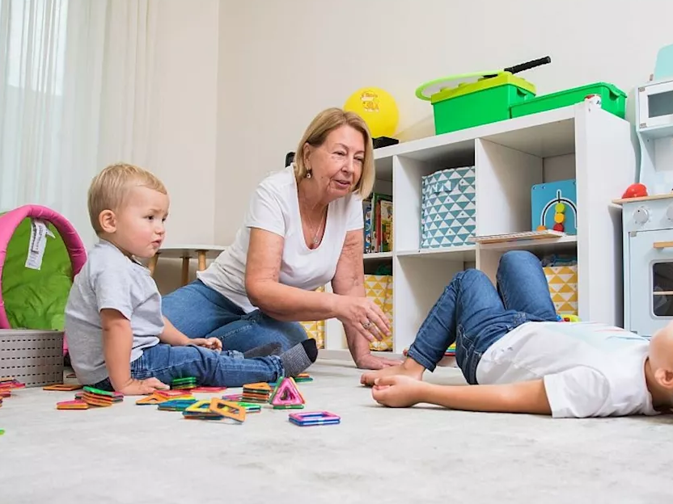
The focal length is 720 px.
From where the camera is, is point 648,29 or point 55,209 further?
point 55,209

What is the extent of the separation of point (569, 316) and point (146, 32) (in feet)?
9.77

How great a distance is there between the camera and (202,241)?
445 cm

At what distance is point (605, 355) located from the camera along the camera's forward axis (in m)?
1.26

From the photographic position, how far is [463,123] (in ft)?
9.02

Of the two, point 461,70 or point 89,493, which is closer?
point 89,493

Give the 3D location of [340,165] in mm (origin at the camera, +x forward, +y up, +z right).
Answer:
(2003, 242, 14)

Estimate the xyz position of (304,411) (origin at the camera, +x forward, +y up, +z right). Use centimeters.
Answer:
(141, -31, -6)

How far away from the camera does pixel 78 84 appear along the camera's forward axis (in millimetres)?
3837

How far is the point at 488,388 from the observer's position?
1.34 metres

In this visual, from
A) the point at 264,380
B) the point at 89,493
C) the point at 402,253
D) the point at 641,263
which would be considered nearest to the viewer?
the point at 89,493

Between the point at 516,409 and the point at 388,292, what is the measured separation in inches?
70.0

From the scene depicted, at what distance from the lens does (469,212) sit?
2709 millimetres

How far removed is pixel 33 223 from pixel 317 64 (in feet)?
6.78

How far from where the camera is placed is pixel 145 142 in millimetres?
4038

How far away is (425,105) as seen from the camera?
3302 mm

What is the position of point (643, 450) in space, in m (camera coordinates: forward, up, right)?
(0.96, -0.27, 0.42)

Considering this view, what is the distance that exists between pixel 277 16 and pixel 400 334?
2276mm

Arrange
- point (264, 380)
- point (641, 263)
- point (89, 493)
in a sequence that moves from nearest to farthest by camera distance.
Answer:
point (89, 493)
point (264, 380)
point (641, 263)

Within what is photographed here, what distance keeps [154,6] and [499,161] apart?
241cm

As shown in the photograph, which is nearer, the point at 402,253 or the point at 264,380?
the point at 264,380

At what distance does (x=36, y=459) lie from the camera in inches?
38.1

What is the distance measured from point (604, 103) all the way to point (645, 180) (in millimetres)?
311
